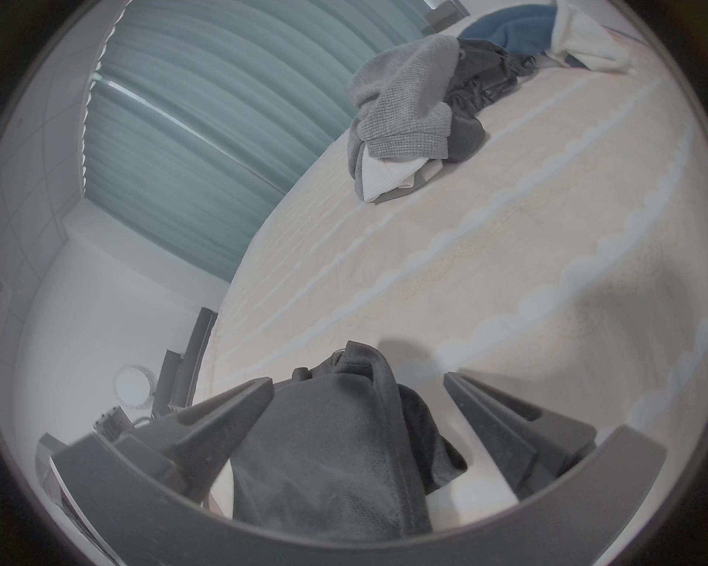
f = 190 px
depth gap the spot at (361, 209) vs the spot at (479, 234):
14 cm
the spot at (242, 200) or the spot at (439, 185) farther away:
the spot at (242, 200)
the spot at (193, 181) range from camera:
125 cm
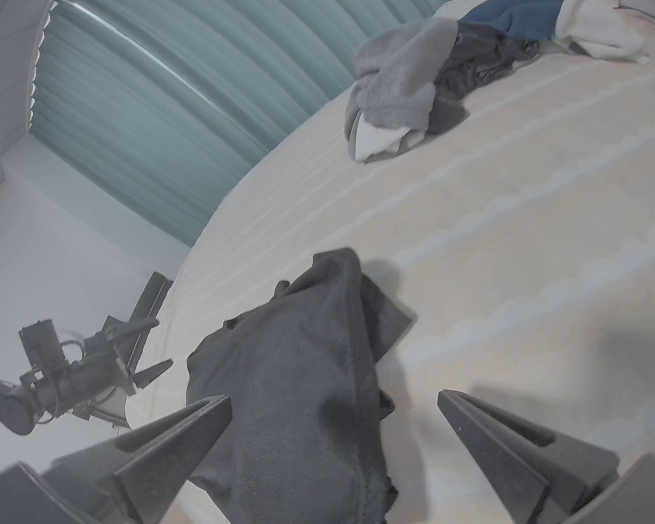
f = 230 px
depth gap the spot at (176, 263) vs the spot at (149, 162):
69 cm
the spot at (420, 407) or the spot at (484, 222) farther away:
the spot at (484, 222)
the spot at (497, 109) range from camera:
20 cm
